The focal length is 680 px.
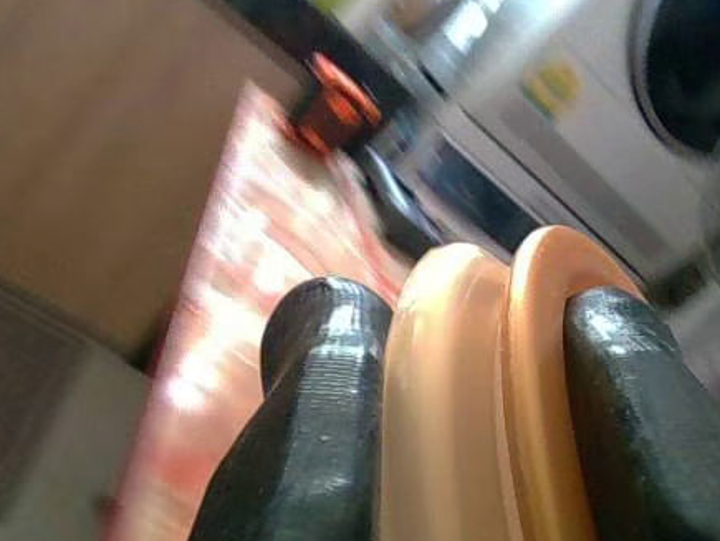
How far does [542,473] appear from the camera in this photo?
0.223 feet

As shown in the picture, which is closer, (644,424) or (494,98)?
(644,424)

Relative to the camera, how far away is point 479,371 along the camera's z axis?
80mm

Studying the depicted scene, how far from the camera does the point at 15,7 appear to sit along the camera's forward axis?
3.365 feet

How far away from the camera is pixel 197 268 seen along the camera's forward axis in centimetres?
43.0

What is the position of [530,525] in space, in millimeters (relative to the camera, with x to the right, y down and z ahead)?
(18, 26, 66)

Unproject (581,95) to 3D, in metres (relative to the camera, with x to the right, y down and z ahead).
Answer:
(0.348, -0.275, 1.019)

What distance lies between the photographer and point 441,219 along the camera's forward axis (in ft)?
3.551

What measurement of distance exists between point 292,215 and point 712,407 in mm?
552

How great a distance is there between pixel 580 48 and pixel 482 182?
25.4 centimetres

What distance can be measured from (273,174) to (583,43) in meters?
0.591

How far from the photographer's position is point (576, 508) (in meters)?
0.067

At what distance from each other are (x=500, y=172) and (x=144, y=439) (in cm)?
88.1

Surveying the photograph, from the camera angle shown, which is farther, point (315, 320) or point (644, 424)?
point (315, 320)

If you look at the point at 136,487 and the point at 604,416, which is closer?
the point at 604,416

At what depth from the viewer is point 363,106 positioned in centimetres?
79.1

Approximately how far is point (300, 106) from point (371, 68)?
0.358 m

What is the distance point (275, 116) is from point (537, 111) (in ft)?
1.457

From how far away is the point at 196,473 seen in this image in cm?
29.3

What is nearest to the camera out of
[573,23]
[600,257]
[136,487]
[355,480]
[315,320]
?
[355,480]

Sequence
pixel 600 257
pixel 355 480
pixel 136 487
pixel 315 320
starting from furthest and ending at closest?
pixel 136 487 → pixel 600 257 → pixel 315 320 → pixel 355 480

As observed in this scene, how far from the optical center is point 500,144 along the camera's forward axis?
1058 millimetres

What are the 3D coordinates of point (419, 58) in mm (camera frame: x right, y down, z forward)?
(113, -397, 1248)
